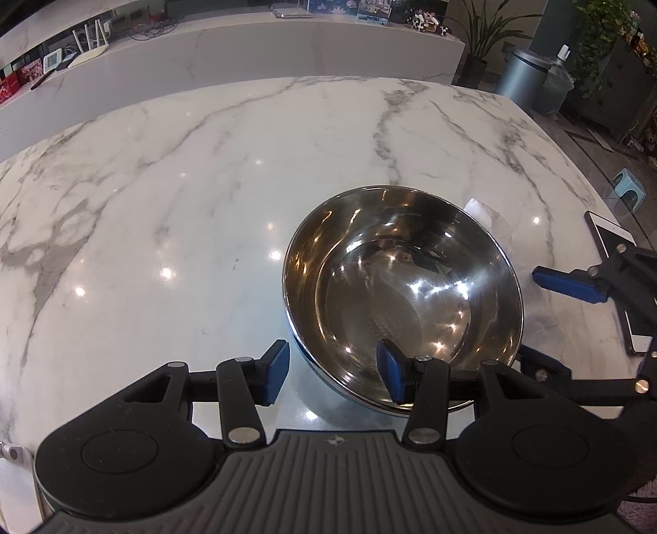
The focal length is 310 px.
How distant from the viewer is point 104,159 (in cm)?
26.7

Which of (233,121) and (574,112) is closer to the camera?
(233,121)

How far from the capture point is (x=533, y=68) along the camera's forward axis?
1117mm

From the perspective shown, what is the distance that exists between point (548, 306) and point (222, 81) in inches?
55.12

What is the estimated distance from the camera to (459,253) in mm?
173

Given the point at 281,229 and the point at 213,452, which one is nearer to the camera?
the point at 213,452

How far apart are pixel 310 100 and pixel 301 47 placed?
1.028 meters

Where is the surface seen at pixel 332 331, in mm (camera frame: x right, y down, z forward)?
(-1, 29, 154)

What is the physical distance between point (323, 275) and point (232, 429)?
0.106 metres

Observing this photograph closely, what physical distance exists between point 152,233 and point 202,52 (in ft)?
3.928

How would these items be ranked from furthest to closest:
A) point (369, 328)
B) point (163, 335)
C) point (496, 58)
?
point (496, 58), point (163, 335), point (369, 328)

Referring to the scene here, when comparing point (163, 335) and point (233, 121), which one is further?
point (233, 121)

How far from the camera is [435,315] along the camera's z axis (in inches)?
6.72

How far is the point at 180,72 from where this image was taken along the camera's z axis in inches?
38.31

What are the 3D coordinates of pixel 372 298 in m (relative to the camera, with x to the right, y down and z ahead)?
(0.021, 0.014, 0.170)

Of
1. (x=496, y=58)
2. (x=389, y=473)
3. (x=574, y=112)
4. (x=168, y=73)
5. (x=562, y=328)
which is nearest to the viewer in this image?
(x=389, y=473)

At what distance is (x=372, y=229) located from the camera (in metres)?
0.172

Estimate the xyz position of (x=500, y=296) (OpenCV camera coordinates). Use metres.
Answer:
(0.094, 0.013, 0.155)

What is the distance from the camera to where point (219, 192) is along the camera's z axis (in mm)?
256

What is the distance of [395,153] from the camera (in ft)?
1.034

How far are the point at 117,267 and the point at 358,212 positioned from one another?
7.70 inches

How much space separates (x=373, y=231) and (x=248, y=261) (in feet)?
0.331

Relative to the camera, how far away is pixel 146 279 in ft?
0.666
